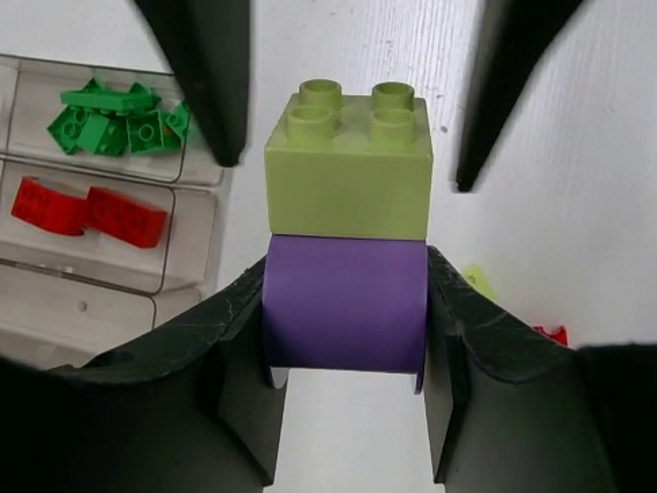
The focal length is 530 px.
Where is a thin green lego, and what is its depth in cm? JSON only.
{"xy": [102, 136], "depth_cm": 42.3}
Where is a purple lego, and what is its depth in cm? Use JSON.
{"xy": [344, 300], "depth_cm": 10.4}
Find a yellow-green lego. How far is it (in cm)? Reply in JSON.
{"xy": [347, 157], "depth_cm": 10.1}
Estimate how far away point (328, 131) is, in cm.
10.4
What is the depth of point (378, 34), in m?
0.404
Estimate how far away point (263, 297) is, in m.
0.105
